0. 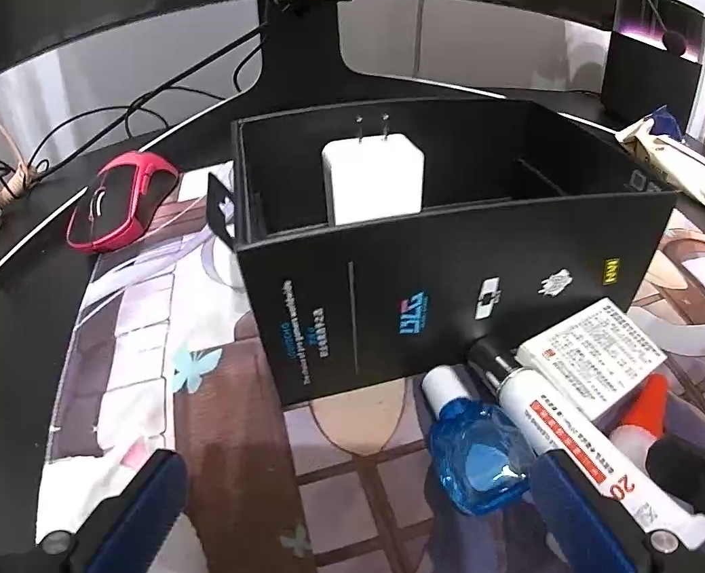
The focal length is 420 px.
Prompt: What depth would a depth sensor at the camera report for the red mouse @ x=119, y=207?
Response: 235 mm

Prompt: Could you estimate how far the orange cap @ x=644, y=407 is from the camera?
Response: 121 mm

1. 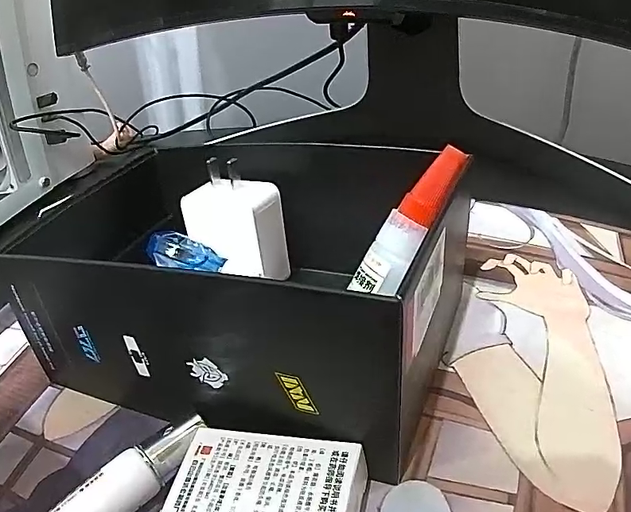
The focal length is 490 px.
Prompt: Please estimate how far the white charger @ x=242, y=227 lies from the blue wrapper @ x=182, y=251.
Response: 30 mm

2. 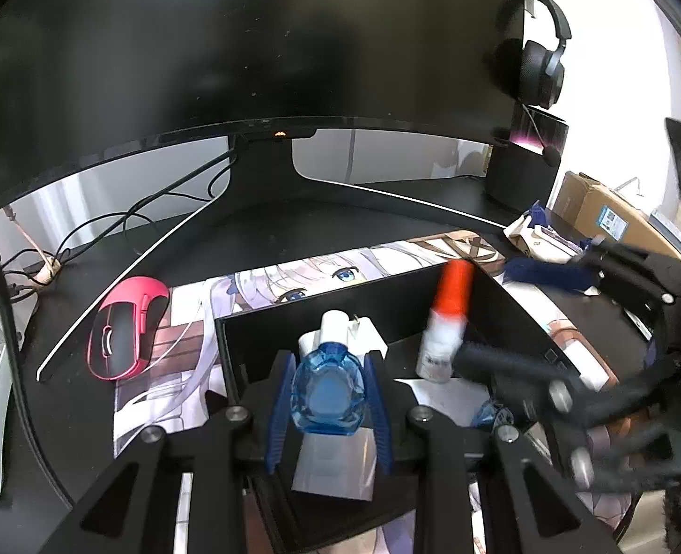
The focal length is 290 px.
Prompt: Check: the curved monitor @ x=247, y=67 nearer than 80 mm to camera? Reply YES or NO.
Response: NO

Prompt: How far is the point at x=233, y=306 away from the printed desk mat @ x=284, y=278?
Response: 59 mm

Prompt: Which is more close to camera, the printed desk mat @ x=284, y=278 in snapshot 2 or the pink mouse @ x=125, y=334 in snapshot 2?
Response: the pink mouse

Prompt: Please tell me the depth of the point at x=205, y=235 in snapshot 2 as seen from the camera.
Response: 332 mm

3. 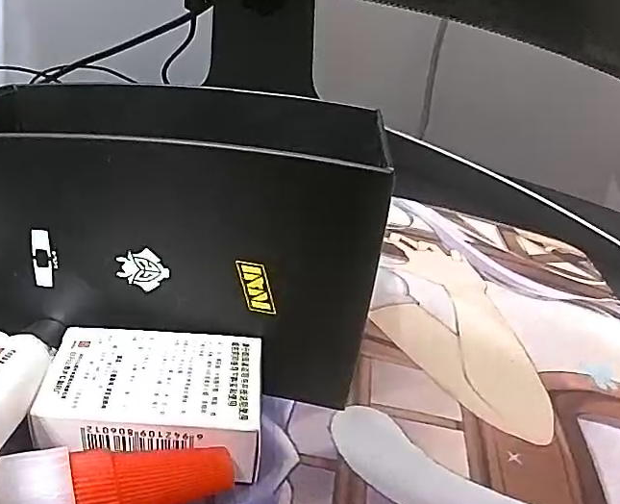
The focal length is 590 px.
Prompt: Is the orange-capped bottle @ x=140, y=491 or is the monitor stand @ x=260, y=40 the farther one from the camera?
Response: the monitor stand

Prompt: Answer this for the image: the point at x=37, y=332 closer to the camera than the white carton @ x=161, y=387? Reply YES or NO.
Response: NO

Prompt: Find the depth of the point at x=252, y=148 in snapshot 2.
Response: 339 mm

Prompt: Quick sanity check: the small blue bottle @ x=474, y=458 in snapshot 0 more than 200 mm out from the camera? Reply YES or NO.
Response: NO

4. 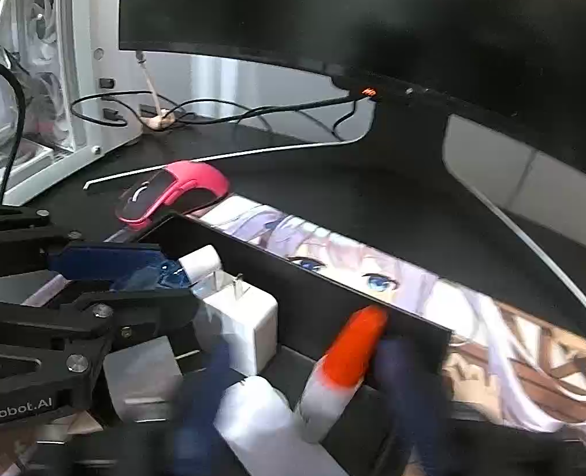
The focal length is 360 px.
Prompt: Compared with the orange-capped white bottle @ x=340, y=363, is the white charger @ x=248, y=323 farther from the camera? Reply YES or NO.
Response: YES

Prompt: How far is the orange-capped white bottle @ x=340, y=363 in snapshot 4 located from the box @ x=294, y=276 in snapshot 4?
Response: 61 mm

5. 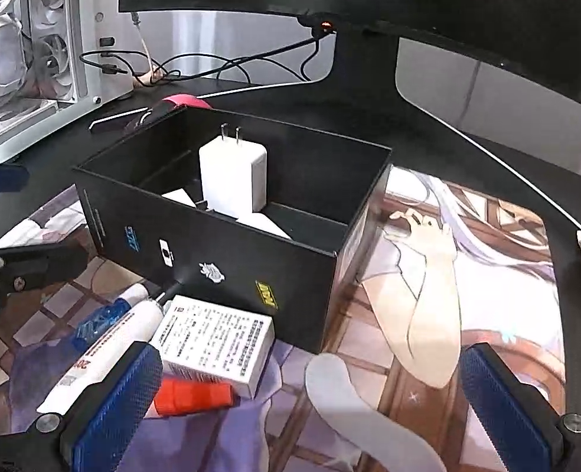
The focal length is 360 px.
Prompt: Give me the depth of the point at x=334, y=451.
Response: 147 mm

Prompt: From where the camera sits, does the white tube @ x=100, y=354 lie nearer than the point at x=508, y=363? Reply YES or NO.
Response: YES

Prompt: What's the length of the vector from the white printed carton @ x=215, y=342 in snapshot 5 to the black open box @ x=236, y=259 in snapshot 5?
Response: 42 mm

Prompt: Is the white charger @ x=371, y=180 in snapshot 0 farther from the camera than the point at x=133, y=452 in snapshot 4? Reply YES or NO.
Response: YES

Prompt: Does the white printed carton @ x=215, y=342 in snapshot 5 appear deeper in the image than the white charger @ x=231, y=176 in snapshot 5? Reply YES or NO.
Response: NO

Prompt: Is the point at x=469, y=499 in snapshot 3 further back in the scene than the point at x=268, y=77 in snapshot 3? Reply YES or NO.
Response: NO

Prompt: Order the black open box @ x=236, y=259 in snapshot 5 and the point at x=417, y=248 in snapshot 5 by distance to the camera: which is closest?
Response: the black open box @ x=236, y=259 in snapshot 5

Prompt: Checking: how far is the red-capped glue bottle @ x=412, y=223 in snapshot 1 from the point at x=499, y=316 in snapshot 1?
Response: 65 mm

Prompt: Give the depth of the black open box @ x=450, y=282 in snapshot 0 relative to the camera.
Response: 133 mm

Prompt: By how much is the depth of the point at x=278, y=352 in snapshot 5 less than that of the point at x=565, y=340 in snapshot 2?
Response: 37 mm

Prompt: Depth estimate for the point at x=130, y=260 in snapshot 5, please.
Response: 221 mm

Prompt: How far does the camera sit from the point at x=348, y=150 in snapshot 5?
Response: 238 mm

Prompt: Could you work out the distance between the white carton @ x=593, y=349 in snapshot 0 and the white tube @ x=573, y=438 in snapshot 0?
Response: 51 mm

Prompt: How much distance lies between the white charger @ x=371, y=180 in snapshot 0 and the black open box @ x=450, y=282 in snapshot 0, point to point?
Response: 82 mm

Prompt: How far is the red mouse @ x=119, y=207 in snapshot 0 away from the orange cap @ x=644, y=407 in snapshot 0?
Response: 296 mm

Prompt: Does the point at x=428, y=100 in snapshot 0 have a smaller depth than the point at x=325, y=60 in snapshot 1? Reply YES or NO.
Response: YES

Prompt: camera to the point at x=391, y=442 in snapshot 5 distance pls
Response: 149 mm

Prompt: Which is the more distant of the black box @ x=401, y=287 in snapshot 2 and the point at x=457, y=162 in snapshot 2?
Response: the point at x=457, y=162 in snapshot 2

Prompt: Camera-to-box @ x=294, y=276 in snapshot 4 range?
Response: 179 mm

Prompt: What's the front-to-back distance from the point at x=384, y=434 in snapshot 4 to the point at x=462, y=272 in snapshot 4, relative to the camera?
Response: 115 mm

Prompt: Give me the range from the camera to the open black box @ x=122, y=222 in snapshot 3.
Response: 158 mm

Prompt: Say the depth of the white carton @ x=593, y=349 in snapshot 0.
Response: 142 mm

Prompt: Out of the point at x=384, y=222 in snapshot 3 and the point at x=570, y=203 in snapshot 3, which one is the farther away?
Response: the point at x=570, y=203 in snapshot 3

